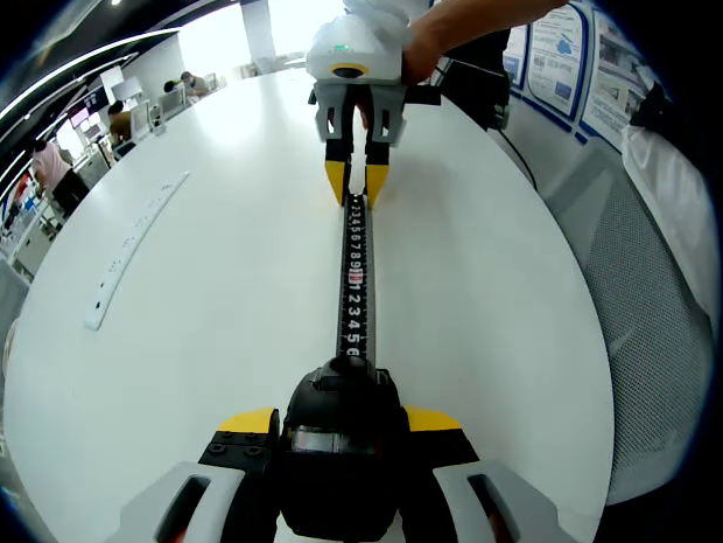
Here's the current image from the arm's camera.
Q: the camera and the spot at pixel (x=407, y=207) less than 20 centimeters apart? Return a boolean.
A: False
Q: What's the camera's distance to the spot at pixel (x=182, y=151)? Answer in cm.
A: ~41.3 centimeters
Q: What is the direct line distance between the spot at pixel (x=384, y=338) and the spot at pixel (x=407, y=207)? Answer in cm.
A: ~14.8 centimeters
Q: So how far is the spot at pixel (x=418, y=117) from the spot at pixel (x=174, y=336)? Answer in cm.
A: ~56.7 centimeters
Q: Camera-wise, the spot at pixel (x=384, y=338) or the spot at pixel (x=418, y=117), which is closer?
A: The spot at pixel (x=384, y=338)
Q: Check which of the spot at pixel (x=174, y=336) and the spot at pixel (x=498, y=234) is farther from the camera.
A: The spot at pixel (x=498, y=234)
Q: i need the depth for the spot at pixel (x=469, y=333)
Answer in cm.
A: ~17.5 centimeters
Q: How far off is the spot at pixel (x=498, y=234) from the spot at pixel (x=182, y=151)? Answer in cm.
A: ~62.9 centimeters
